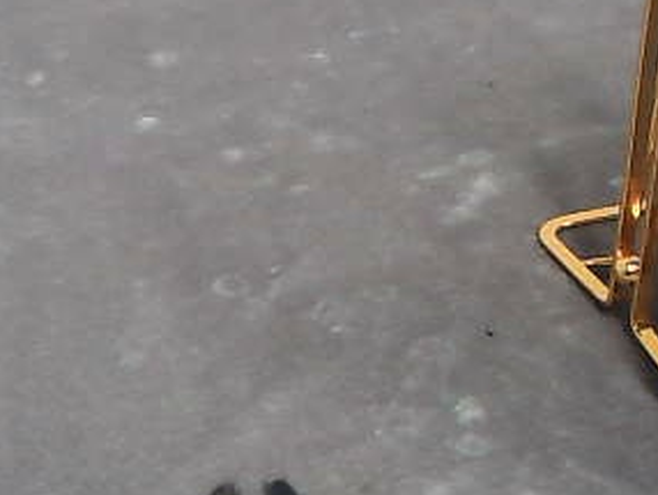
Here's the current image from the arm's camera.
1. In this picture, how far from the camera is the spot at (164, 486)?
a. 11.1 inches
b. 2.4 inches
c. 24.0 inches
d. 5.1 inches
a
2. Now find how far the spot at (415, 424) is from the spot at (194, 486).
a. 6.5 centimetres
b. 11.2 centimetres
a
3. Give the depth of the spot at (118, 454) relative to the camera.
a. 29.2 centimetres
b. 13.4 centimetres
a
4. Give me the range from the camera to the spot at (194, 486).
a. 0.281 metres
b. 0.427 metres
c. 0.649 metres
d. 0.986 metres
a
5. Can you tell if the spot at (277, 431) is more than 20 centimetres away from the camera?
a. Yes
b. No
a
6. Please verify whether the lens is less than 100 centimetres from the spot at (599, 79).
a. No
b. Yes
b
